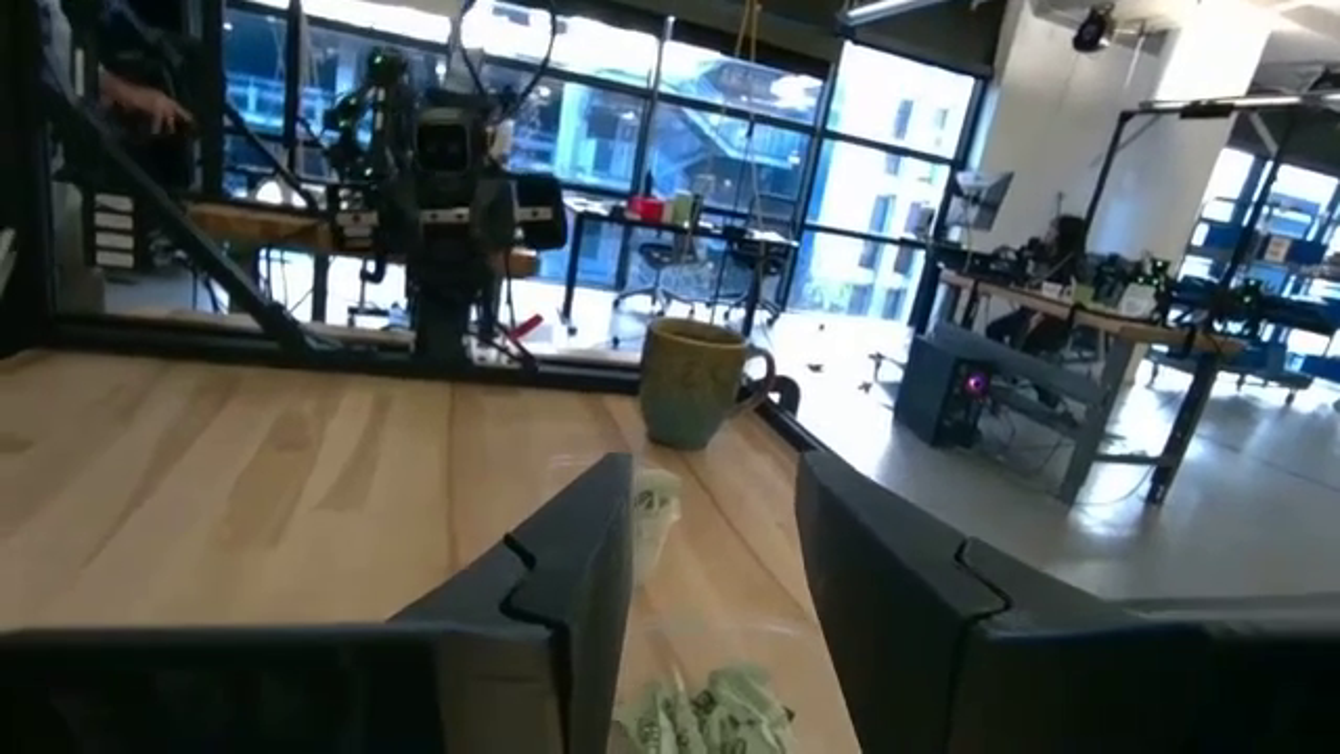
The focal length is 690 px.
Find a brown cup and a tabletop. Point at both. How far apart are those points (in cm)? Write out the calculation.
Brown cup: at (696, 382), depth ≈ 63.2 cm
Tabletop: at (254, 461), depth ≈ 49.8 cm
Difference in the image plane ≈ 33.4 cm
Depth difference = 63.2 - 49.8 = 13.4 cm
Total distance = √(difference in the image plane² + depth difference²) = √(33.4² + 13.4²) = 36.0 cm
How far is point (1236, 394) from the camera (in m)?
5.316
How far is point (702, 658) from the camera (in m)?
0.379
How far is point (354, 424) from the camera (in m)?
0.593
